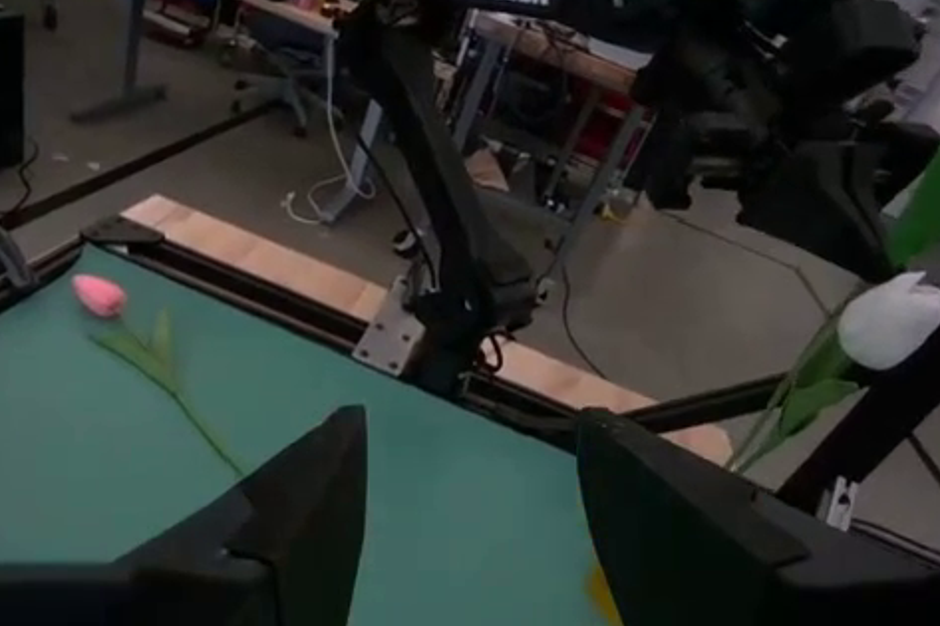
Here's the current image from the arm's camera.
Operator: Compute the lateral displacement of the long leaf seen at (919, 227) from the center of the fingertips.
Robot: Right 228 millimetres
Operator: What is the forward (approach-axis) distance from the jaw tips to the long leaf seen at (919, 227)?
Robot: 209 millimetres
